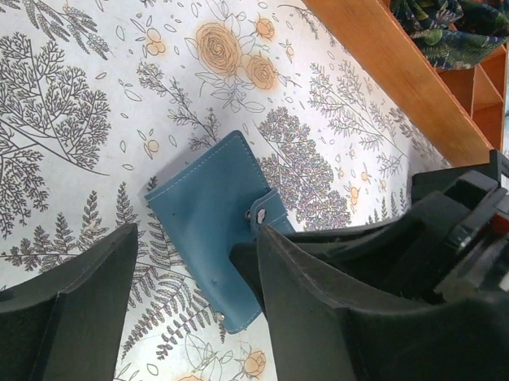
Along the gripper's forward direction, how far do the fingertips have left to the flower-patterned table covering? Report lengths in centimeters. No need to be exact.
Roughly 7 cm ahead of the tips.
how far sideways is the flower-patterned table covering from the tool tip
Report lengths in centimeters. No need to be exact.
8 cm left or so.
